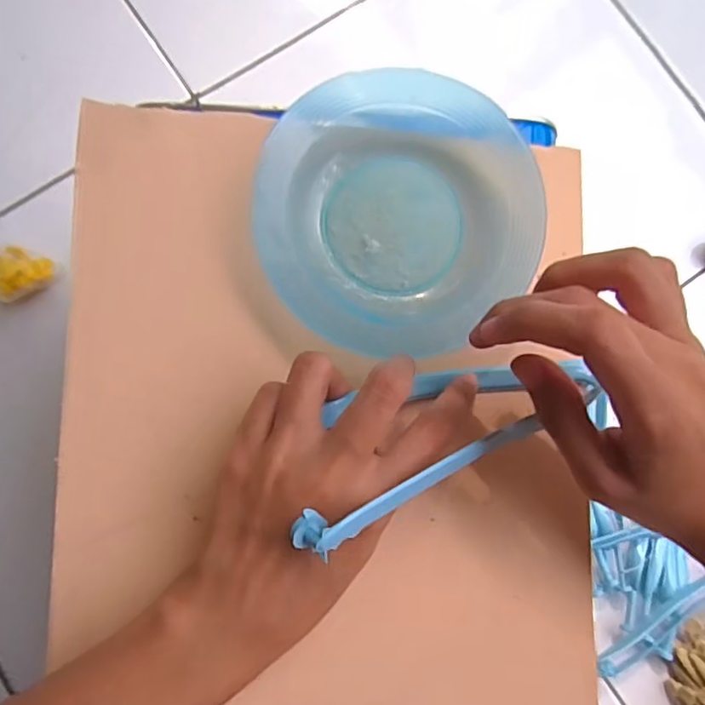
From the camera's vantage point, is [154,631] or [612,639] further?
[612,639]

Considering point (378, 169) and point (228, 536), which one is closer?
point (228, 536)

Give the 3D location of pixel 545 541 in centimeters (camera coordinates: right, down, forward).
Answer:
(8.7, 8.5, 26.6)

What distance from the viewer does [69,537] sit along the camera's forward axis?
0.849ft

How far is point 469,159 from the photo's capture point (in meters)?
0.274

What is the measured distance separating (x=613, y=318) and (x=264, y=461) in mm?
132

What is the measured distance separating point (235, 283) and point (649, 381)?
0.579 ft

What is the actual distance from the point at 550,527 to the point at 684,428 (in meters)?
0.098

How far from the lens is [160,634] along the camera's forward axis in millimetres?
216

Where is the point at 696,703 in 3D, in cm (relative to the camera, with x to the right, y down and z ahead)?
(27.4, 28.0, 47.0)

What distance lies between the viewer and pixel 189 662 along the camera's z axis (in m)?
0.216

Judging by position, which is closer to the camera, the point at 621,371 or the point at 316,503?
the point at 621,371

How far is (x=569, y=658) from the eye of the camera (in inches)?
10.14

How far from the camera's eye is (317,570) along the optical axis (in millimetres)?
221

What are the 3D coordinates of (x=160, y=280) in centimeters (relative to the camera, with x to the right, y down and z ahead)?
(-8.8, -3.3, 27.0)

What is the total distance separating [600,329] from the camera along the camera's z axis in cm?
17.8

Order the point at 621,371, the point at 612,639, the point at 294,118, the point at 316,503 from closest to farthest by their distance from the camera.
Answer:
the point at 621,371
the point at 316,503
the point at 294,118
the point at 612,639

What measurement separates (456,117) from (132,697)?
0.889 ft

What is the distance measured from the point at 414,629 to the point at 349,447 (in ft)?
0.340

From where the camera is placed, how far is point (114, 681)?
21.0 centimetres

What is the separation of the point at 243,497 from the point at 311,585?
4.2cm

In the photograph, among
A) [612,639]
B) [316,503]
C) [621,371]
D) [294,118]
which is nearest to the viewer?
[621,371]

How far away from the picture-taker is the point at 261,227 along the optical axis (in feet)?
0.845
